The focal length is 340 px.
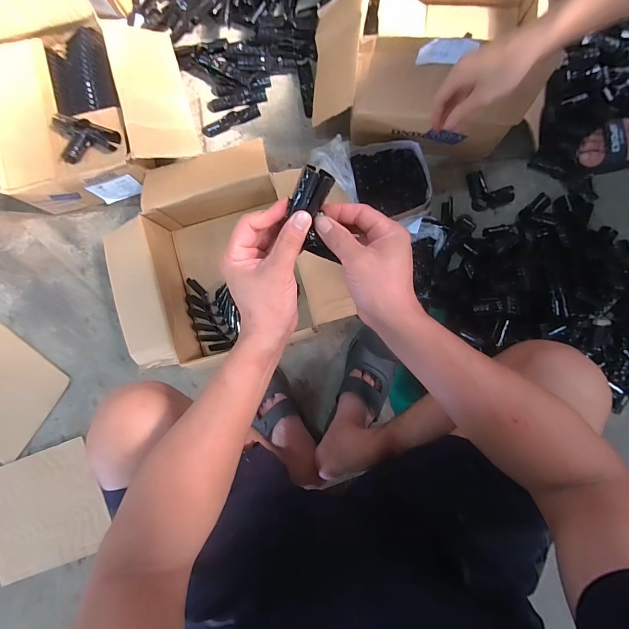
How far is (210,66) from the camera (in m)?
0.807

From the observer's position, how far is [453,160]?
750 millimetres

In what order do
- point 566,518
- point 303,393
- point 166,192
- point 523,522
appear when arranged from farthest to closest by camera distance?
point 303,393
point 166,192
point 523,522
point 566,518

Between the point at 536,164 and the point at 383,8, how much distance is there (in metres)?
0.450

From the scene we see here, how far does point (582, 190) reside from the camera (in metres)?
0.722

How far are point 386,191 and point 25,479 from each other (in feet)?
3.551

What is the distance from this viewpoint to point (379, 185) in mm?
742

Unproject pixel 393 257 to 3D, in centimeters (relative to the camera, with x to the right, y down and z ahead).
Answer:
(7.4, -5.4, 32.0)

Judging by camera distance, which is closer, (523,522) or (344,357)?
(523,522)

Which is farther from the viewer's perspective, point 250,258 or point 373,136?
point 373,136

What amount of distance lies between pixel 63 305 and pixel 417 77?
0.905 meters

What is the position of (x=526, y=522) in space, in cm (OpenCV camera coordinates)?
(27.8, 27.1, 44.6)

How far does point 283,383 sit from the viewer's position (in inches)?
30.30

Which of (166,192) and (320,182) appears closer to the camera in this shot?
(320,182)

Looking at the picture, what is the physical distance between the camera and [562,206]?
2.409 feet

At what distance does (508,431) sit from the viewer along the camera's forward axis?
329mm

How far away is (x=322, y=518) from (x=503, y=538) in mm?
274

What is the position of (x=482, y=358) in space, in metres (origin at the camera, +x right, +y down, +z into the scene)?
(0.163, 0.043, 0.333)

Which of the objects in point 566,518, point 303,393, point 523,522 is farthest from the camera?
point 303,393

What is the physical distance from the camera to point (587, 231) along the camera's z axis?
27.23 inches

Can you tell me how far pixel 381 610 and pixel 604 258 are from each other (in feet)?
2.499

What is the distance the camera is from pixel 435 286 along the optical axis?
0.744 meters

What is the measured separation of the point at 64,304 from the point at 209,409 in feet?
2.297
